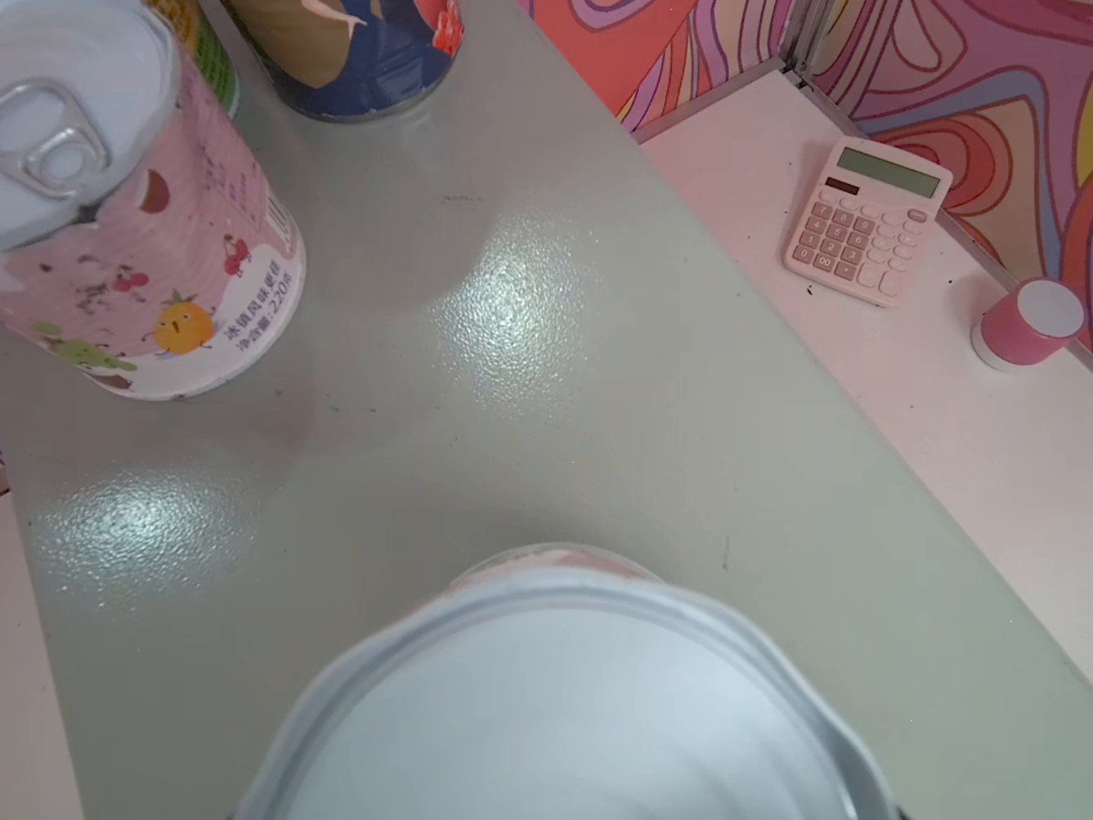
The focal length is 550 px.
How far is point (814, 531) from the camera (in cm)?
13.8
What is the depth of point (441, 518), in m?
0.144
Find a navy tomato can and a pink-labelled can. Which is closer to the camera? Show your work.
Navy tomato can: pixel (349, 24), depth ≈ 16.5 cm
Pink-labelled can: pixel (28, 154), depth ≈ 11.2 cm
Compare the depths: 11.2 < 16.5
Answer: pink-labelled can
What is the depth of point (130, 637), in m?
0.138
